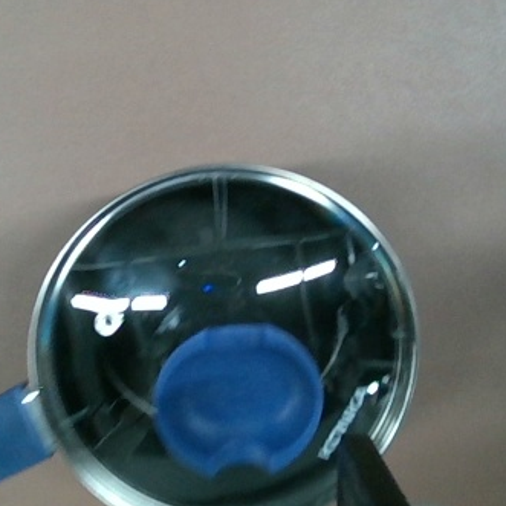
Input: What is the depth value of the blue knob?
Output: roughly 8.4 inches
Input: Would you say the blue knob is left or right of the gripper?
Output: right
